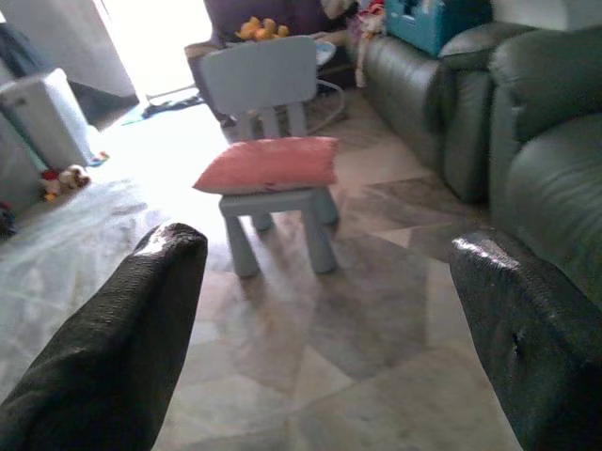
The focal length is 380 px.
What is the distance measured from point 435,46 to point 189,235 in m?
1.307

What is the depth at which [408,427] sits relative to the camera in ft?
2.689

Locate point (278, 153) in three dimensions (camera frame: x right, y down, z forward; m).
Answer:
(-0.079, -0.210, 1.131)

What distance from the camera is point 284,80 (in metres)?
1.166

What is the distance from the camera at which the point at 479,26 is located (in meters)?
1.030

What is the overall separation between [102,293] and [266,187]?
1012mm

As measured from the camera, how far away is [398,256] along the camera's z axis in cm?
119.6

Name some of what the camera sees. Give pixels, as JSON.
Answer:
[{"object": "purple couch", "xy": [273, 14]}]

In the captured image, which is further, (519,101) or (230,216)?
(230,216)

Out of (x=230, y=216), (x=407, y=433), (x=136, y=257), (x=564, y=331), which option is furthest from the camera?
(x=230, y=216)

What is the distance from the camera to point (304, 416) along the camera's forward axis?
0.873m

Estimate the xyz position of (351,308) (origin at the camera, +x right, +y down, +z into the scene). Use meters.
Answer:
(0.127, 0.233, 1.074)

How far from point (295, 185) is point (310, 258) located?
0.260 metres

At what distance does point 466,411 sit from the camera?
821mm

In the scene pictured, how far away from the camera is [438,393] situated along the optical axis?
0.856m

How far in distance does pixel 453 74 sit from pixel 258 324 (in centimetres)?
89.0

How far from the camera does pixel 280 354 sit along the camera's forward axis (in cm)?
100.5

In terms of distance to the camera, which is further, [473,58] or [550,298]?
[473,58]
